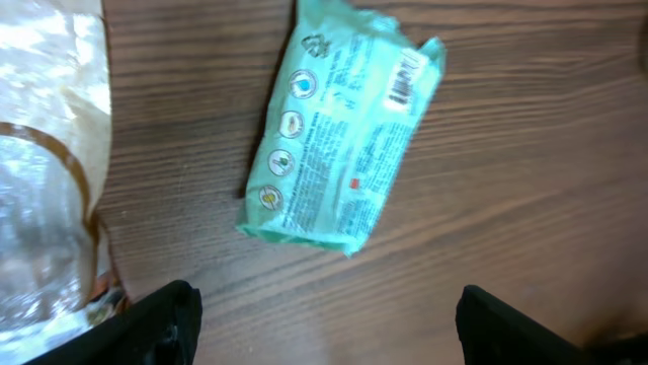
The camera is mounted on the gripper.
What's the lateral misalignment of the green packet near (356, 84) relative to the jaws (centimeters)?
Right: 1.5 centimeters
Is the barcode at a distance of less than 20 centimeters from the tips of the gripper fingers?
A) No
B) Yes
B) Yes
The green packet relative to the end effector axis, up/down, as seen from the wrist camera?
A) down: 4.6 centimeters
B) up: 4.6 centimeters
B) up: 4.6 centimeters
